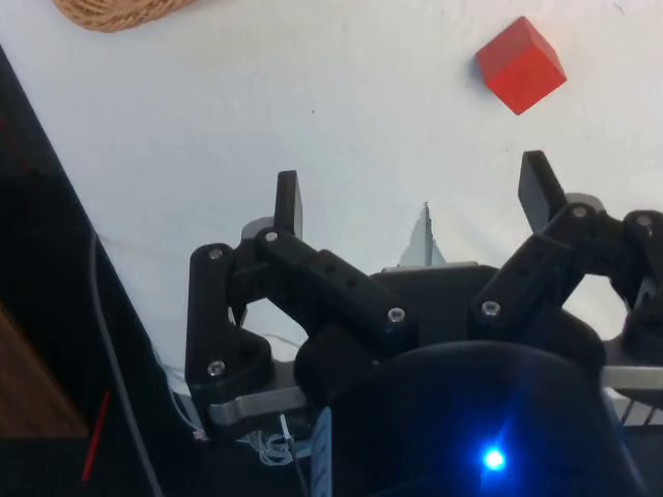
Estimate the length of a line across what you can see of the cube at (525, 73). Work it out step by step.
Physical span ≈ 6.6 cm
Edges: (496, 37), (544, 97)
Apparent span = √((544 - 496)² + (97 - 37)²) = 77 px
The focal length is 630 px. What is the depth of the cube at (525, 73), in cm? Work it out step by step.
Distance = focal length × physical span / apparent span = 630 × 6.6 / 77 = 54.0 cm
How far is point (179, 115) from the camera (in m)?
0.611
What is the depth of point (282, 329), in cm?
85.6
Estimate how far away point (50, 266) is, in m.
1.430
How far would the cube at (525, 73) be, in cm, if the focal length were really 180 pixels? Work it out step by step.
Distance = focal length × physical span / apparent span = 180 × 6.6 / 77 = 15.4 cm
